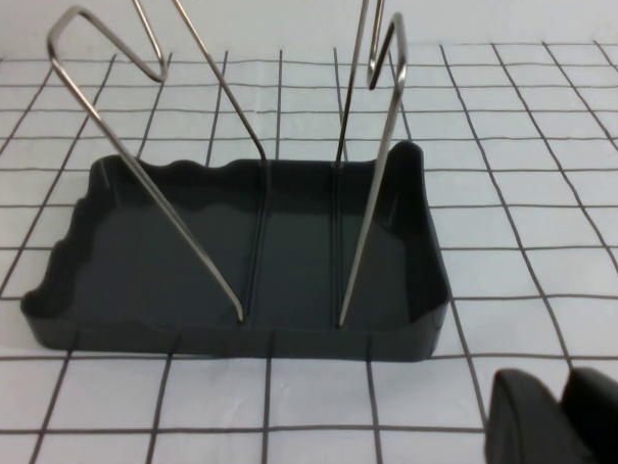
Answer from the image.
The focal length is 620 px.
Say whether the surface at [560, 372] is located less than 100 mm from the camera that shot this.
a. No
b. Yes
a
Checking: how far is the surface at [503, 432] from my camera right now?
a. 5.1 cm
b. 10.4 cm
b
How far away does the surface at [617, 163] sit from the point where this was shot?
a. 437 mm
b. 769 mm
a
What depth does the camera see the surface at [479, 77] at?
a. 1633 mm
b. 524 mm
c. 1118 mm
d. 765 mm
b
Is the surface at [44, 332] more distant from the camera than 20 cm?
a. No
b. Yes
b
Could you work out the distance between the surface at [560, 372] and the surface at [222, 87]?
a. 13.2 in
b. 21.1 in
a
